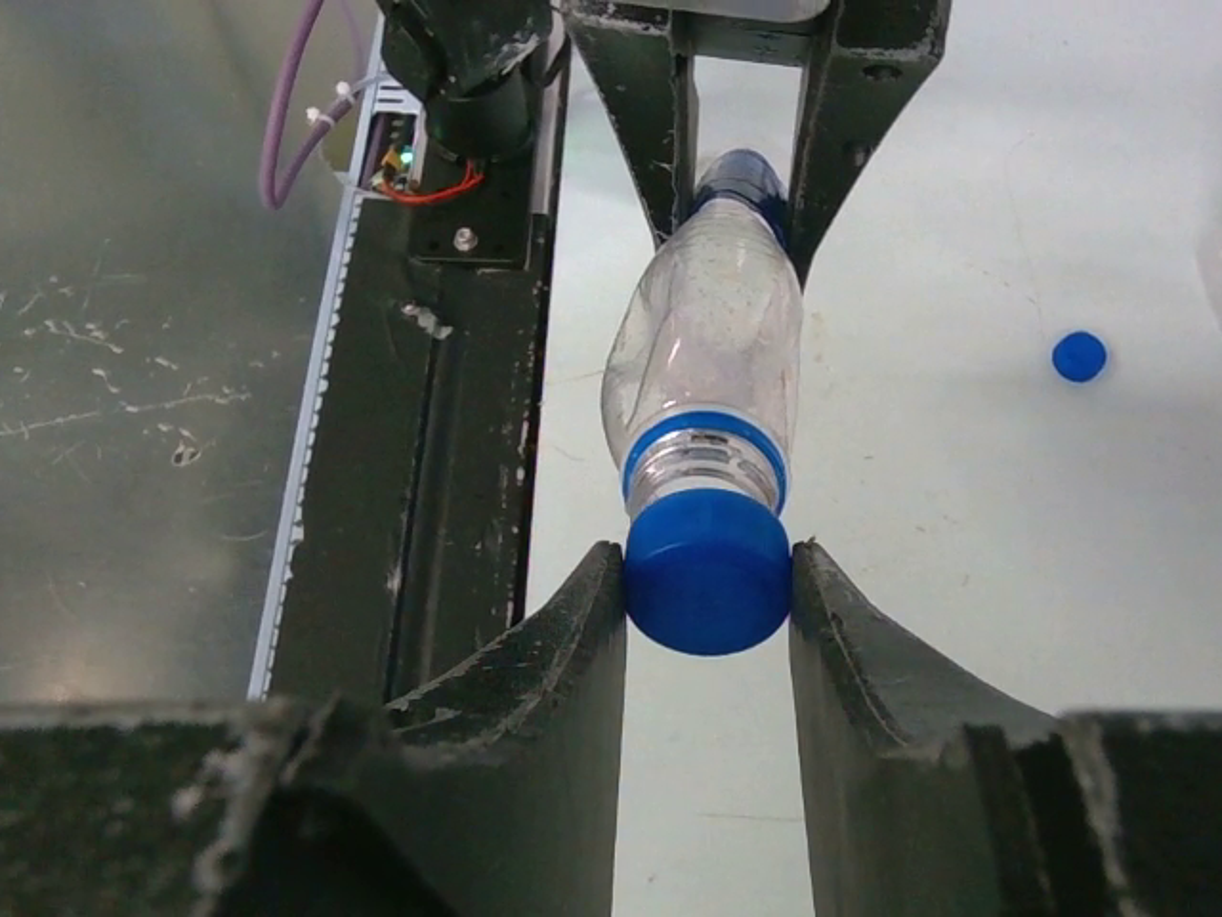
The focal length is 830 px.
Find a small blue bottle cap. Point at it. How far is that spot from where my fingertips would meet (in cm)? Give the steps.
Where the fingertips would meet: pixel (709, 558), depth ≈ 14.9 cm
Small blue bottle cap: pixel (709, 545), depth ≈ 13.3 cm
Ahead = object depth - fingertip depth = 13.3 - 14.9 = -1.6 cm
Right of the fingertips ≈ 0.0 cm
Down from the fingertips ≈ -0.4 cm
Total distance = sqrt(ahead^2 + right^2 + down^2) = sqrt((-1.6)^2 + 0.0^2 + (-0.4)^2) = 1.6 cm
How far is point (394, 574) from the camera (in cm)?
43.7
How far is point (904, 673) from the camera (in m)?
0.086
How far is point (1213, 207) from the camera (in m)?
0.565
